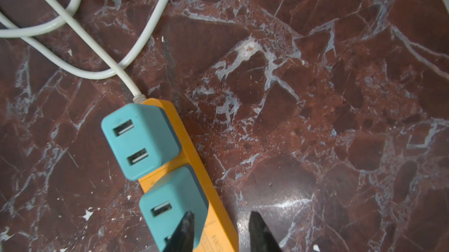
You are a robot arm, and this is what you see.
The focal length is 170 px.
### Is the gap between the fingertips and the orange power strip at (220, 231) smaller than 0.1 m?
yes

